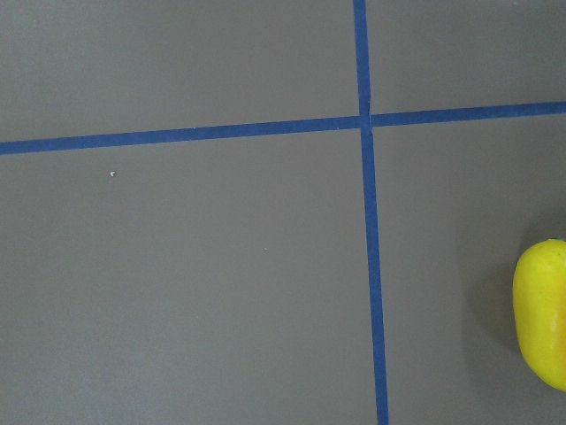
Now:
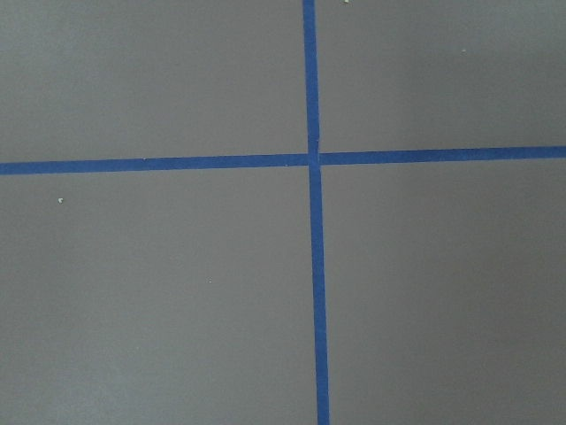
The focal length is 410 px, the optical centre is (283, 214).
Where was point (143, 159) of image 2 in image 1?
[192, 129]
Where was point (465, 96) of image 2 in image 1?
[521, 50]
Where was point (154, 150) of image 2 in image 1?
[203, 119]
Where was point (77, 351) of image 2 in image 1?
[137, 321]
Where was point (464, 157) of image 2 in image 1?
[520, 112]
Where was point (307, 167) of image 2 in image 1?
[358, 130]
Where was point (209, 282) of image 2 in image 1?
[264, 249]
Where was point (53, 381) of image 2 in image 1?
[116, 350]
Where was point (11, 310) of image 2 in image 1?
[69, 284]
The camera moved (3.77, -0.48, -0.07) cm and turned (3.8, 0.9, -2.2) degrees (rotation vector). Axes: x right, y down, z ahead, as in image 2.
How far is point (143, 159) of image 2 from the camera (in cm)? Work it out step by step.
In image 1: (192, 129)
Lens distortion: small
Corrected for the turn = (192, 129) rotated by (-3.8, -0.9, 2.2) degrees = (189, 153)
Parallax in x = 189 - 143 = 46 px
Pixels from centre = 189 - 283 = -94 px
Depth = (focal length * move right - pixels from centre * move ahead) / parallax = (410 * 3.77 - (-94) * (-0.07)) / 46 = (1545.7 - 6.58) / 46 = 1539.12 / 46 = 33.5 cm
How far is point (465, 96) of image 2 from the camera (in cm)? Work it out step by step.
In image 1: (521, 50)
Lens distortion: small
Corrected for the turn = (521, 50) rotated by (-3.8, -0.9, 2.2) degrees = (513, 91)
Parallax in x = 513 - 465 = 48 px
Pixels from centre = 513 - 283 = 230 px
Depth = (focal length * move right - pixels from centre * move ahead) / parallax = (410 * 3.77 - 230 * (-0.07)) / 48 = (1545.7 - (-16.1)) / 48 = 1561.8 / 48 = 32.5 cm
